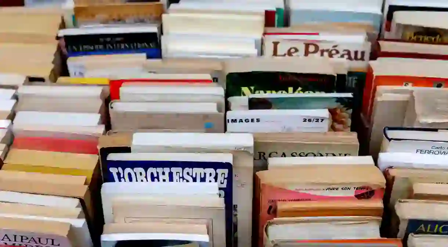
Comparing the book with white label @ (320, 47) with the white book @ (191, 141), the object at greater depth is the book with white label.
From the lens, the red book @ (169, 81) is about 73.3 cm away.
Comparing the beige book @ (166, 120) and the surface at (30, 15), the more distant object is the surface at (30, 15).
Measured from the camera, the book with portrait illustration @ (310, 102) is 71.1 cm away.
